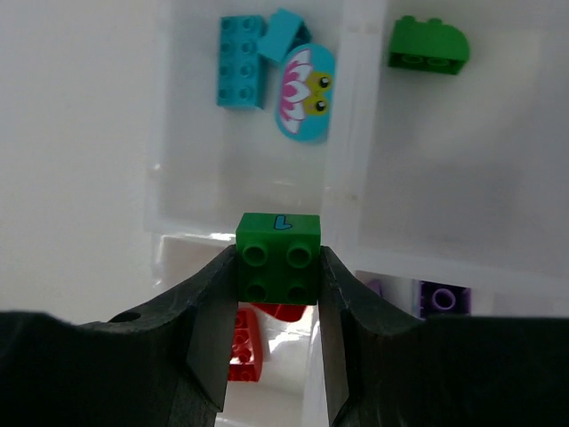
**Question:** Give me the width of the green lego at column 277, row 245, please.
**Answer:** 1.2 in

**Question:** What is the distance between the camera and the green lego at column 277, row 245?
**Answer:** 5.1 in

